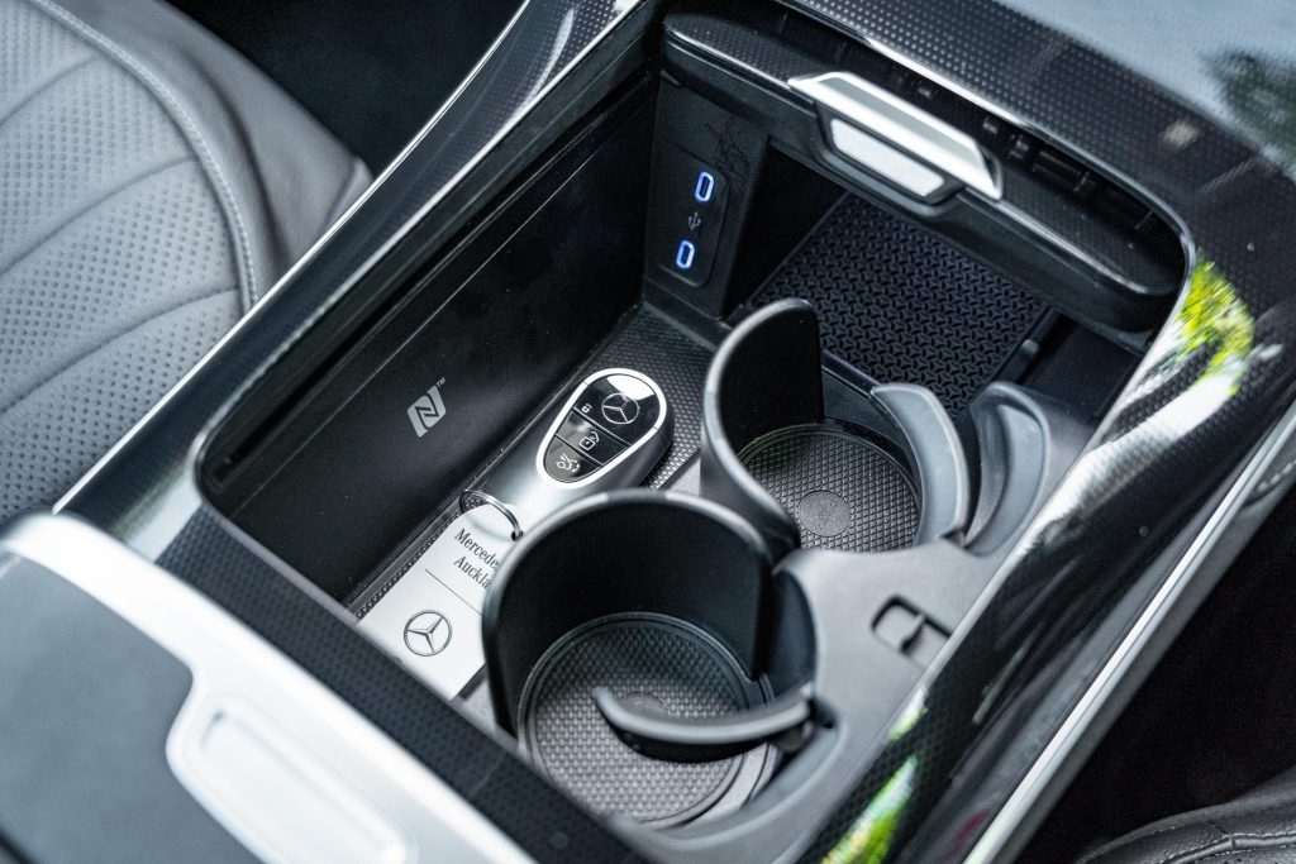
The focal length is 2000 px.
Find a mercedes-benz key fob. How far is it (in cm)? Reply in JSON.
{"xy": [586, 445], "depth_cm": 68.9}
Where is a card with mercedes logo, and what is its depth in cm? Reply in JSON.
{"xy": [443, 602], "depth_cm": 66.4}
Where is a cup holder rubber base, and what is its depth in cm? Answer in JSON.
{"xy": [656, 683], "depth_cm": 62.7}
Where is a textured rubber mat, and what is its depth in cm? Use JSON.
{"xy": [905, 302], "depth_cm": 71.2}
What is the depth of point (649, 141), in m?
0.68
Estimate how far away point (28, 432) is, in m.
0.76
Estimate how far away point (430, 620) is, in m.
0.66
